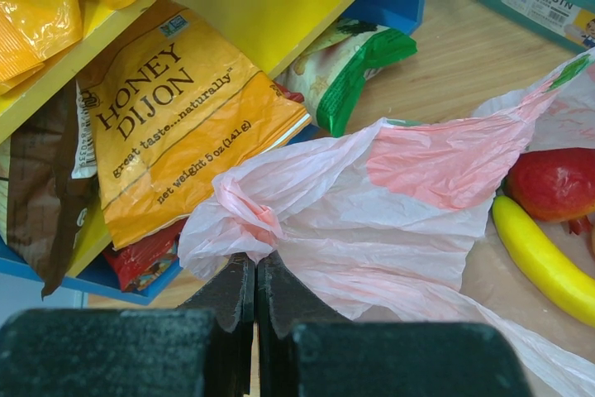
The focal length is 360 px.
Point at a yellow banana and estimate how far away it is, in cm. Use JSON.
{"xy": [571, 289], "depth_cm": 28.7}
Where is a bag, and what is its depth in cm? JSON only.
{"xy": [366, 203], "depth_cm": 14.9}
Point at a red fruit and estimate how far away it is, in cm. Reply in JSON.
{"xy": [556, 177], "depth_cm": 29.8}
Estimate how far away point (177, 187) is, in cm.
26.6
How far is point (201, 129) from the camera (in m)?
0.28
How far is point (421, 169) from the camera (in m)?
0.15
